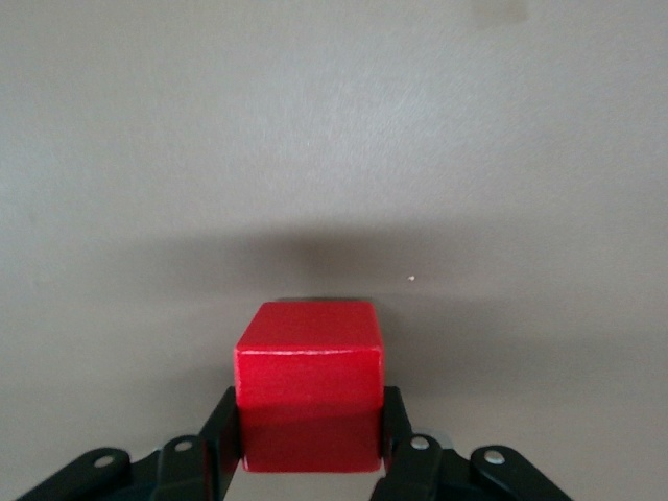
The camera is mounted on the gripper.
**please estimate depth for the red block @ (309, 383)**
Approximately 13.6cm.

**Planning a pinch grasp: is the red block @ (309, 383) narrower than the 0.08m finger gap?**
Yes

